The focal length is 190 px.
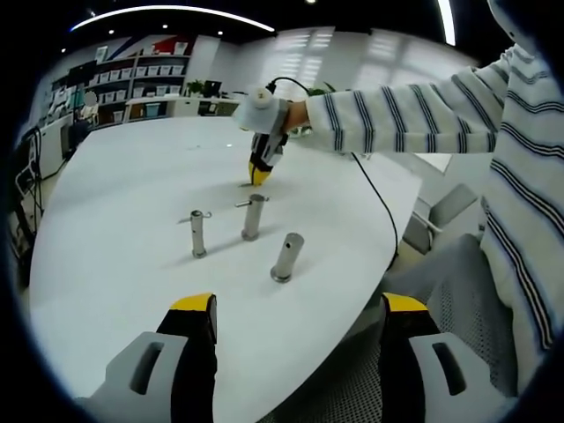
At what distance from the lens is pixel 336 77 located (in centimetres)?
227.9

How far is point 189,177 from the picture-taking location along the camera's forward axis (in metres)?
0.34

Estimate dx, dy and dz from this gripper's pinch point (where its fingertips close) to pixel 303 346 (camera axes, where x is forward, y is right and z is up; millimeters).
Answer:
(42, 6, -76)

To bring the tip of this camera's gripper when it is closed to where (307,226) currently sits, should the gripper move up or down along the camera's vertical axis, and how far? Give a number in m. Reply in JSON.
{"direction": "up", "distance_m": 0.040}

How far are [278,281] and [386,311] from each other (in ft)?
0.50

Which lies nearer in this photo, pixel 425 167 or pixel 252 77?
pixel 425 167

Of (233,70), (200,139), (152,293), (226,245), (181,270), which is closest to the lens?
(152,293)

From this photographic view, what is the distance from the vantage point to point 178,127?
640mm

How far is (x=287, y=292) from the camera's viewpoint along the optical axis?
0.686 feet

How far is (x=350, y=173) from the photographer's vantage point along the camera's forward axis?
70.5cm

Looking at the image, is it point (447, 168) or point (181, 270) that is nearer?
point (181, 270)

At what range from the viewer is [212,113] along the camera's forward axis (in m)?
3.20

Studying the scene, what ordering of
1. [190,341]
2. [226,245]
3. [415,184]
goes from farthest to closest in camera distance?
[415,184], [226,245], [190,341]

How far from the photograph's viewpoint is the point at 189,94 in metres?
2.30

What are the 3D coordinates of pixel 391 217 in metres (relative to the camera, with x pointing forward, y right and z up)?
(0.432, 0.248, -0.004)

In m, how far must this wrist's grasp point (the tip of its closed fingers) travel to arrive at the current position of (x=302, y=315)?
0.09

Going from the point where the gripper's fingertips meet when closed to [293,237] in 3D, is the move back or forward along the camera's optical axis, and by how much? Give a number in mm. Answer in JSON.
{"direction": "forward", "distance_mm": 76}

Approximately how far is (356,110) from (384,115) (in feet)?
0.14

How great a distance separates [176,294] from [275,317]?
0.11 m

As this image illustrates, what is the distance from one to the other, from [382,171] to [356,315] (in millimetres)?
964

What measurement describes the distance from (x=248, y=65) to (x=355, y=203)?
4776 millimetres

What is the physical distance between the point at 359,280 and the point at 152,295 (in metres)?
0.27

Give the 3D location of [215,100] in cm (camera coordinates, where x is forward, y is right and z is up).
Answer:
(252.9, -134.4, 195.3)

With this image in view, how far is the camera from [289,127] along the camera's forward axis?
0.29 m

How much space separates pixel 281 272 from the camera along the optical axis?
21.3 centimetres

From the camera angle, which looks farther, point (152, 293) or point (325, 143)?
point (325, 143)

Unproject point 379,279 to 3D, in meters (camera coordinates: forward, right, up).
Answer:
(0.267, 0.137, -0.104)
